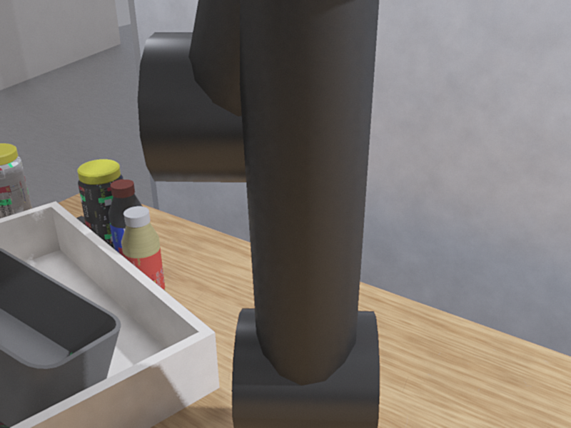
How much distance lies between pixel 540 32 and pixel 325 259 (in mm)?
510

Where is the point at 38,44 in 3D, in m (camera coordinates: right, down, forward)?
(-1.898, -1.304, 4.810)

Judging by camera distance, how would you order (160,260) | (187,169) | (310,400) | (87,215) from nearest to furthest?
(187,169), (310,400), (160,260), (87,215)

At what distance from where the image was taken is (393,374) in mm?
689

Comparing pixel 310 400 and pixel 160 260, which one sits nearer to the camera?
pixel 310 400

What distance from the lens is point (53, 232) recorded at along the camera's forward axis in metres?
0.910

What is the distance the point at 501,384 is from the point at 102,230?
551 millimetres

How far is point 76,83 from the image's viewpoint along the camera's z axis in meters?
4.644

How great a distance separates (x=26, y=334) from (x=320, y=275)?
17.58 inches

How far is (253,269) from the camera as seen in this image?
436 millimetres

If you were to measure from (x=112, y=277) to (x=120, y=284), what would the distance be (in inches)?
0.89

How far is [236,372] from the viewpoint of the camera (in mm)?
468

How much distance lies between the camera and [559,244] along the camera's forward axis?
0.834 m

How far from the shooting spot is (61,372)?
576 millimetres

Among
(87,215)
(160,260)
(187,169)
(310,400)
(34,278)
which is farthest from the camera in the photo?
(87,215)

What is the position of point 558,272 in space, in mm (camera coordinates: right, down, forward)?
(372, 79, 851)

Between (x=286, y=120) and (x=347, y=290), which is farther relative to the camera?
(x=347, y=290)

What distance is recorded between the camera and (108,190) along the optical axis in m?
0.848

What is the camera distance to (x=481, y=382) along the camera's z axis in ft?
2.220

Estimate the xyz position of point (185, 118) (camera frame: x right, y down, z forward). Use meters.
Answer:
(-0.061, -0.059, 0.381)

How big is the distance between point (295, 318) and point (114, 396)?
24.7 centimetres

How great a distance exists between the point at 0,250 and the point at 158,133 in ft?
1.379
